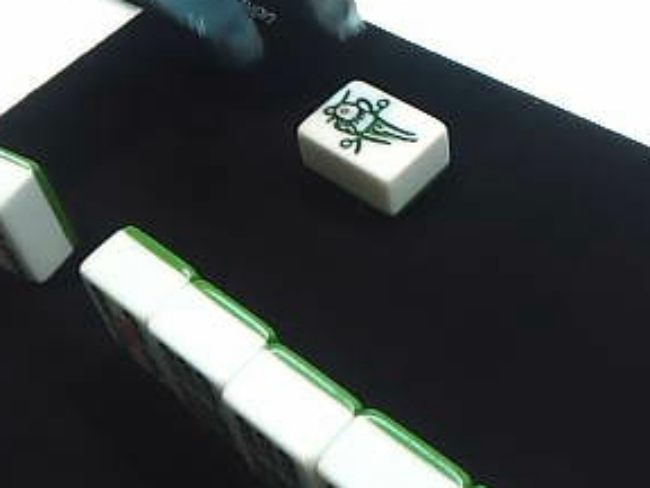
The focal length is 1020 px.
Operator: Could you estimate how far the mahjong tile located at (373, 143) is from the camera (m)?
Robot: About 0.348 m.
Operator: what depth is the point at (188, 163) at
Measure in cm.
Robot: 38.7 cm.
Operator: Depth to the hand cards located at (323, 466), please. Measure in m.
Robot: It's 0.253 m away.
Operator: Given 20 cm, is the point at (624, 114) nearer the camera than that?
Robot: No.
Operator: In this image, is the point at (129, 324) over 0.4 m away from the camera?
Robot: No.
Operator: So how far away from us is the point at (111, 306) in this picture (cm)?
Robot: Approximately 30.4 cm.
